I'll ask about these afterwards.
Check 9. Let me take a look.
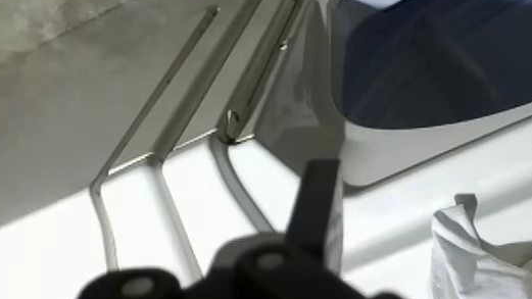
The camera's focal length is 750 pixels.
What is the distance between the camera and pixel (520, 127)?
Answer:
0.546 metres
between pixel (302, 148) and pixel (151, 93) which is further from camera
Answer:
pixel (151, 93)
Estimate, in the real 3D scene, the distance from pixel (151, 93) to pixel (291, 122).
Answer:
0.219 metres
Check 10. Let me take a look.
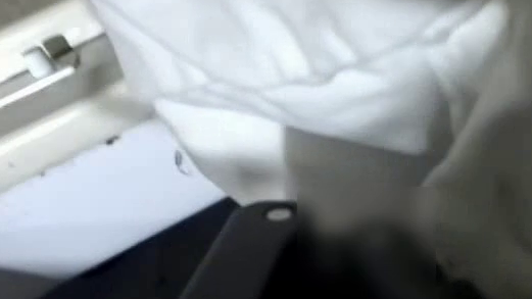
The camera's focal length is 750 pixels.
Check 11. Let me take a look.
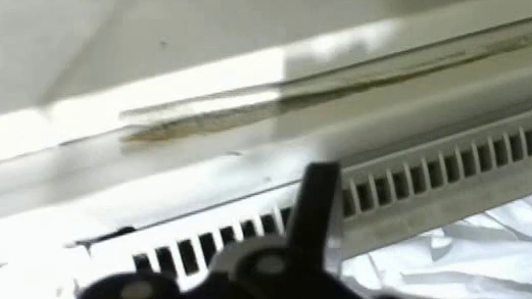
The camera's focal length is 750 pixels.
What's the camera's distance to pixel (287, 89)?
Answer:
0.342 metres
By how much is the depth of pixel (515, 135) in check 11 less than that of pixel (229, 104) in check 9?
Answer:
0.347 metres
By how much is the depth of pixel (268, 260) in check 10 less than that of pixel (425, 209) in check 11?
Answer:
0.228 metres
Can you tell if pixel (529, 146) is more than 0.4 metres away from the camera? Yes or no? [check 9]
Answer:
yes
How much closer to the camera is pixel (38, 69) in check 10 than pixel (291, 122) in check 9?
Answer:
0.398 metres
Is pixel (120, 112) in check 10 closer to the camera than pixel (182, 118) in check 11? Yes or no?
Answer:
yes
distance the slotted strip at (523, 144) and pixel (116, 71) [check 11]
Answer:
0.195 metres
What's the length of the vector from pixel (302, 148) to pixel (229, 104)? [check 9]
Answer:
0.082 metres
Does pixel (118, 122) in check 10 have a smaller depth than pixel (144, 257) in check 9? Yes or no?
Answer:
yes
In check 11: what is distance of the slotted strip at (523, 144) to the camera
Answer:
0.345 metres
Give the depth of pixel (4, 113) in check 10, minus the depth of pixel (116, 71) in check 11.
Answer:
-0.083 metres
